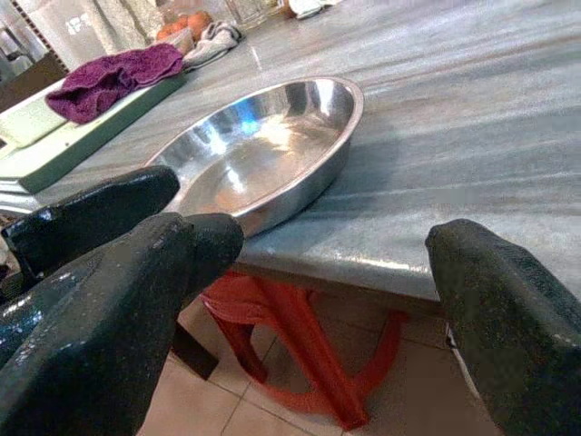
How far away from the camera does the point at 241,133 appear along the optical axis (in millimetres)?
285

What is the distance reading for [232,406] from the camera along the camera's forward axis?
3.107 ft

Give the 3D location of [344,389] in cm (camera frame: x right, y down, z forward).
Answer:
(10.3, 32.8, 68.2)

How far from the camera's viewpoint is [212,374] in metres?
1.045

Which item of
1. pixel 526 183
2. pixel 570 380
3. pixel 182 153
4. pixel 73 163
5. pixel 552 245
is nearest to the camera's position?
pixel 570 380

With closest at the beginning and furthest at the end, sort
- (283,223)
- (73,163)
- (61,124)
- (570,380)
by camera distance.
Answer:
(570,380)
(283,223)
(73,163)
(61,124)

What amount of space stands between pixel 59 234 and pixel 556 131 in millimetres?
210

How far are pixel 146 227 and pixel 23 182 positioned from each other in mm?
460

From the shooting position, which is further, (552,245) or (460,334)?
(552,245)

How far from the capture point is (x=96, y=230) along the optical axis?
0.158m

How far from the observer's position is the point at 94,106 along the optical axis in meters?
0.536

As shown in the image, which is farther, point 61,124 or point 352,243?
point 61,124

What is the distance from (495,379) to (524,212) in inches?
3.18

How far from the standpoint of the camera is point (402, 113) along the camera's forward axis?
8.70 inches

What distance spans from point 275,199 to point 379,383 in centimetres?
72.0

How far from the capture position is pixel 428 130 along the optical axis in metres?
0.195

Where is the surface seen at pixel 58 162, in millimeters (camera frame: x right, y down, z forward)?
(-286, -64, 452)

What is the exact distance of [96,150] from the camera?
1.592ft

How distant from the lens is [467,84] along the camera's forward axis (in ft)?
0.712

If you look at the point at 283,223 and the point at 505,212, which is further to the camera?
the point at 283,223

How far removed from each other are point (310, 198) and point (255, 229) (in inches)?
1.22

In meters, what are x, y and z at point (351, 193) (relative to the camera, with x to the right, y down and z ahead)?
(0.031, -0.010, 0.180)

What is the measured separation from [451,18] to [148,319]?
1.164 feet
